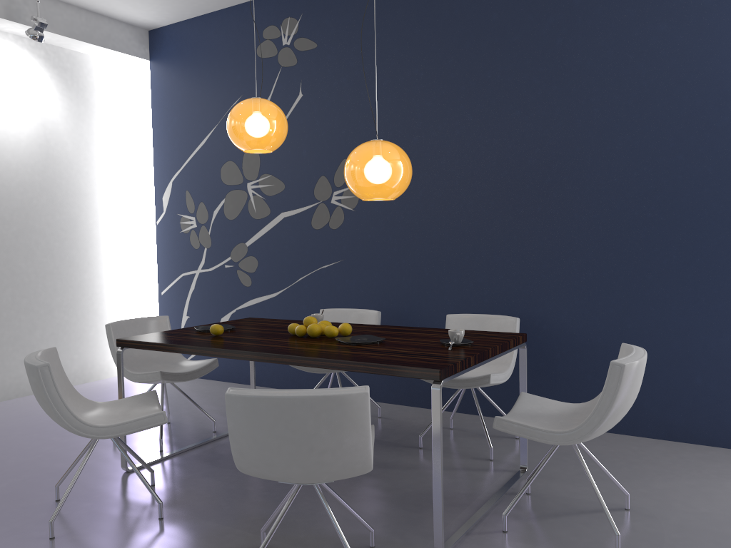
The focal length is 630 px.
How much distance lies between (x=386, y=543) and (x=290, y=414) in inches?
39.0

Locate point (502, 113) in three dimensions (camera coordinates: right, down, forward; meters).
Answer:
(0.97, -1.15, 4.51)

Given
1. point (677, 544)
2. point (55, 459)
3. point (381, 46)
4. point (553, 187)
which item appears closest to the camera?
point (677, 544)

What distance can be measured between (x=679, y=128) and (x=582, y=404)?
77.1 inches

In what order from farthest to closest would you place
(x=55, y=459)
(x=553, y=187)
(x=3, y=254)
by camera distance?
(x=3, y=254)
(x=553, y=187)
(x=55, y=459)

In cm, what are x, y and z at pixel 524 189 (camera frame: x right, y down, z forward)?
(112, -59, 445)

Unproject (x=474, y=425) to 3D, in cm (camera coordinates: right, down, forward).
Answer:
(77, 107, 447)

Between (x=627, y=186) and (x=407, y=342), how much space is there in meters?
1.93

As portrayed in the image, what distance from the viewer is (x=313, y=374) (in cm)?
552

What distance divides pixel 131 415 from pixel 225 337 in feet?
2.21

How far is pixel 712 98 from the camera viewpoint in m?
3.82

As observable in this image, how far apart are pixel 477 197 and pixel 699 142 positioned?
1459 mm

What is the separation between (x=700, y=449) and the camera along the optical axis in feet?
12.7

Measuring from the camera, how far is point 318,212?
5.40m

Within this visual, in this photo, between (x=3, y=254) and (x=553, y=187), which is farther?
(x=3, y=254)

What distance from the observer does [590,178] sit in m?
4.21

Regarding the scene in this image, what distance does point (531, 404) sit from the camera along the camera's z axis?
313 cm

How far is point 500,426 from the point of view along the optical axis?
2.79 metres

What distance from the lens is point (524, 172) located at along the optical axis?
14.6ft

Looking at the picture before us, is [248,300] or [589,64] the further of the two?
[248,300]

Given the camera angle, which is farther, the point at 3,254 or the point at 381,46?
the point at 3,254

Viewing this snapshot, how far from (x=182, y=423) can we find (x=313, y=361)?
87.3 inches

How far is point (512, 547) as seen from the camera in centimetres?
268
